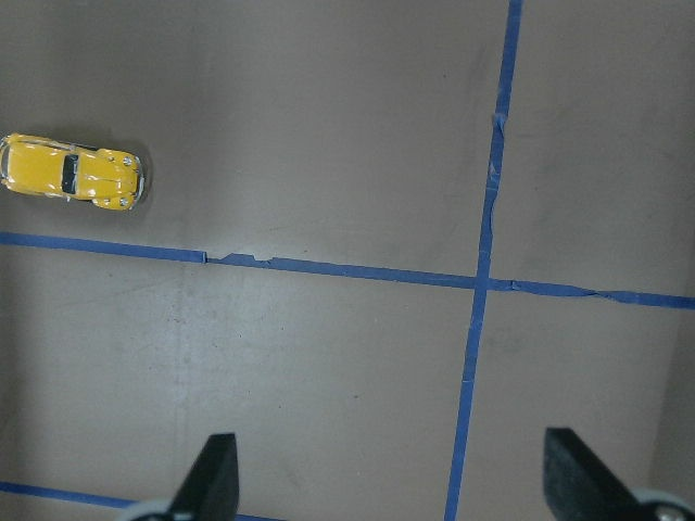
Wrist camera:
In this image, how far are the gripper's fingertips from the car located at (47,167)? The fingertips are 13.5 in from the car located at (47,167).
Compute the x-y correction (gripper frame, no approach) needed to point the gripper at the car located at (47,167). The in-plane displacement from the gripper axis to the car located at (47,167) amounts to 9.3 in left and 4.2 in up.
